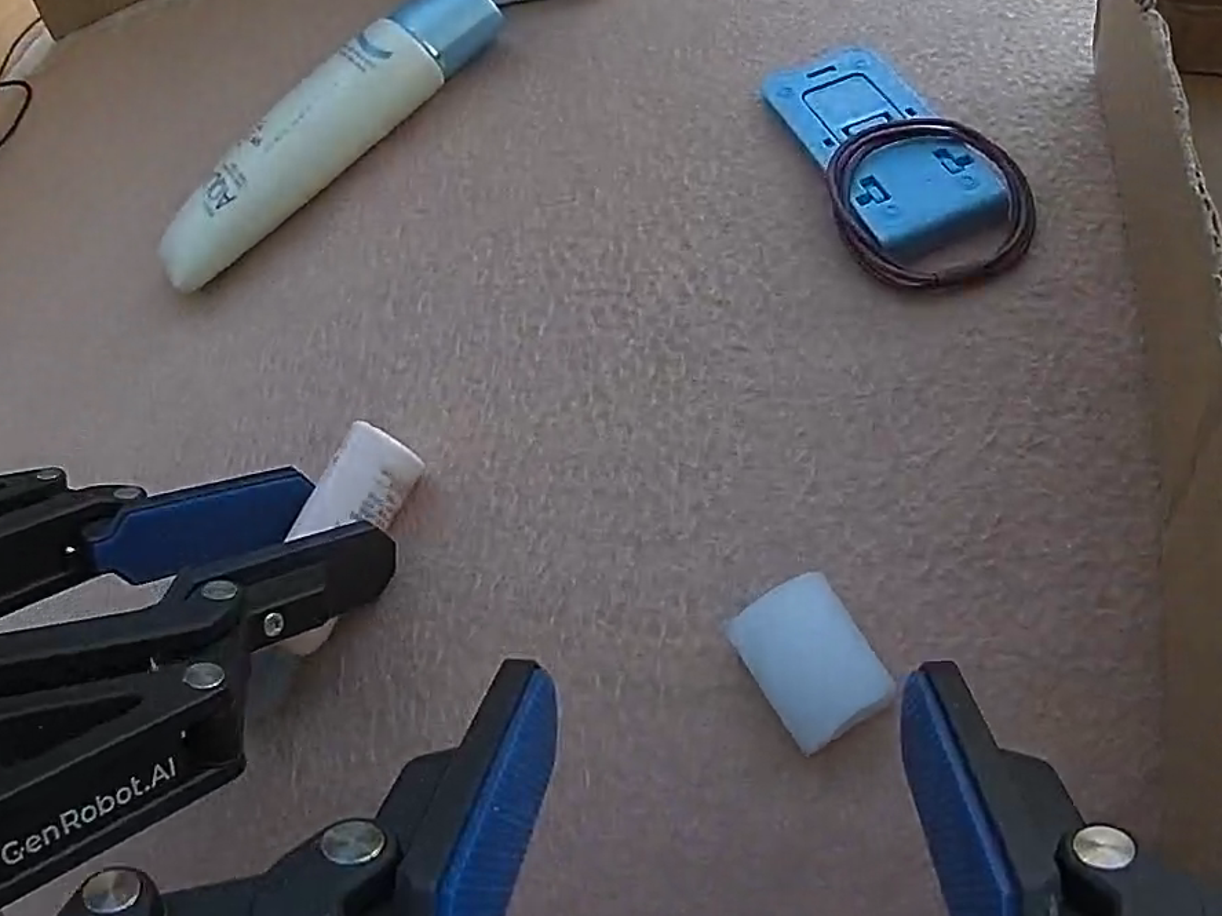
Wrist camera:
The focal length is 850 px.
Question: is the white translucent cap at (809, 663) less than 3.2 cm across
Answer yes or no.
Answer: Yes.

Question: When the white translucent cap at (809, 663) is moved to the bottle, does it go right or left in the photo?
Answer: Left.

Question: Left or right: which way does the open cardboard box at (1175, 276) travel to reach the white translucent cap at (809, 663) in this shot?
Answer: Left.

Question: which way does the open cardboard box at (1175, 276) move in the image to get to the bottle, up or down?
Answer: Down.

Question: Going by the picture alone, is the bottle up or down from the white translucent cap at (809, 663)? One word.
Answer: Up.

